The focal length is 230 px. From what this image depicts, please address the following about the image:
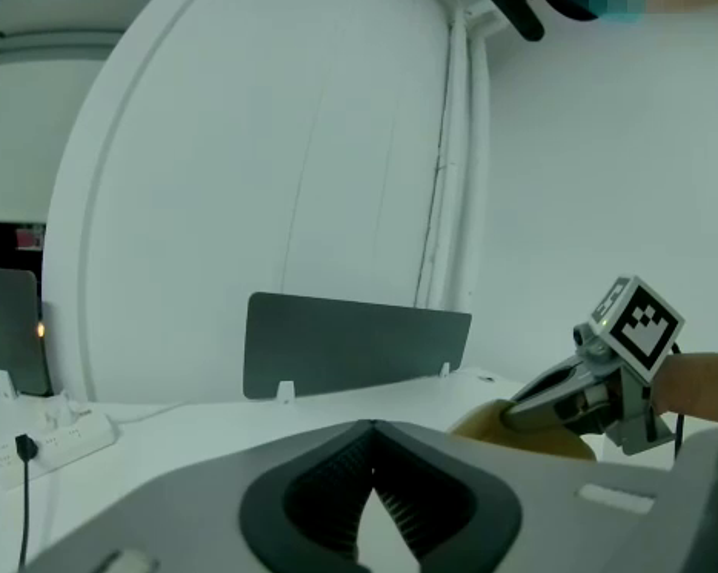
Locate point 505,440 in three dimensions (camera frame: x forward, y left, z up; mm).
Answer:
(190, -156, -163)

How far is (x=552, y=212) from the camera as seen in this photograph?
0.79 m

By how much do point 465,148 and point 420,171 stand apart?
0.37m

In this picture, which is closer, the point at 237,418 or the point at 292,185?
the point at 237,418

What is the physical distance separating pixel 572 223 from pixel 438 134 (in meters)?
0.67

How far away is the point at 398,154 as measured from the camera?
0.76m

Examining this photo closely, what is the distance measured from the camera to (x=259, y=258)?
0.54 meters

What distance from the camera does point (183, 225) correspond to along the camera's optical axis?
1.438 ft

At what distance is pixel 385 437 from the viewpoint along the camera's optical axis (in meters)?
0.08

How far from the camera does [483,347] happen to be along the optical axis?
0.94 metres

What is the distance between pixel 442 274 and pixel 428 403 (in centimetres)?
43.6

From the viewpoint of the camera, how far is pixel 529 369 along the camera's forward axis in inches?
30.93

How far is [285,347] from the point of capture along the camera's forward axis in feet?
1.57

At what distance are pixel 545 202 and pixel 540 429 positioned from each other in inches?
40.63

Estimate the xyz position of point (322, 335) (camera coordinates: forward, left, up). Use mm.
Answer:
(522, 85, -113)

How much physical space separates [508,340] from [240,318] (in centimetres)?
100.0

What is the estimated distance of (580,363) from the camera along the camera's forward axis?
0.17 m

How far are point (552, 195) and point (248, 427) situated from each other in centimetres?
130.4

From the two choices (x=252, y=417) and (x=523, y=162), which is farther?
(x=523, y=162)

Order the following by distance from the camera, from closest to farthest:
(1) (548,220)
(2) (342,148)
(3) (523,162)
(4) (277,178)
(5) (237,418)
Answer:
(5) (237,418), (4) (277,178), (2) (342,148), (1) (548,220), (3) (523,162)

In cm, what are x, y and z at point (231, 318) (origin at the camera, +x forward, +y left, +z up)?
(51.2, 30.3, -7.3)

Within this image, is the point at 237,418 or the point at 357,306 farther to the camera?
the point at 357,306

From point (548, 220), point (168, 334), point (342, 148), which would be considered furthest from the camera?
point (548, 220)
